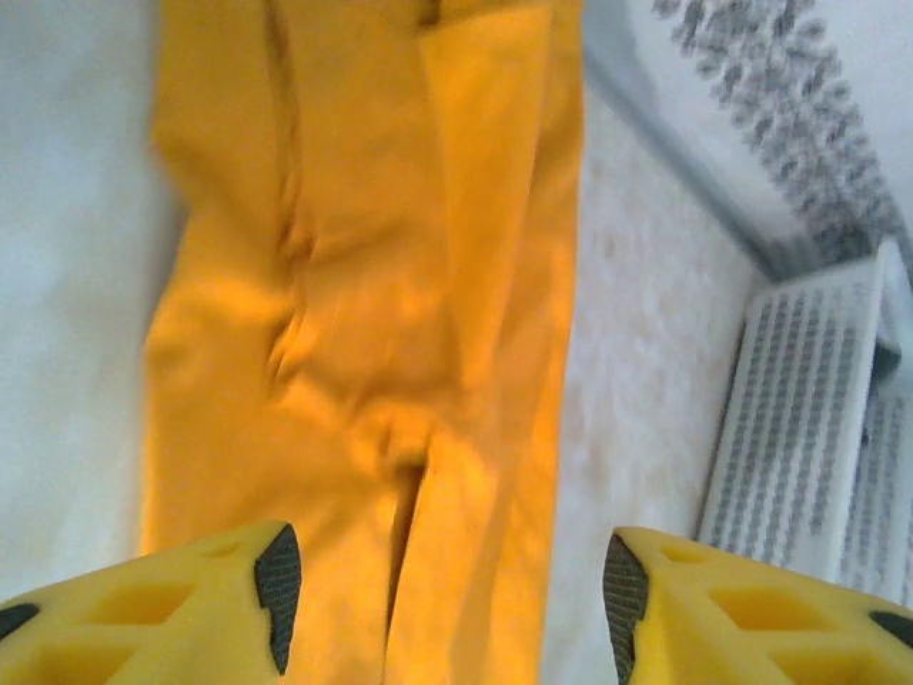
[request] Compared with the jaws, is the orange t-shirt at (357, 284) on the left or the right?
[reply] left
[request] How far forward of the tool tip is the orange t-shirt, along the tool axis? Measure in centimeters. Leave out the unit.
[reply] 14
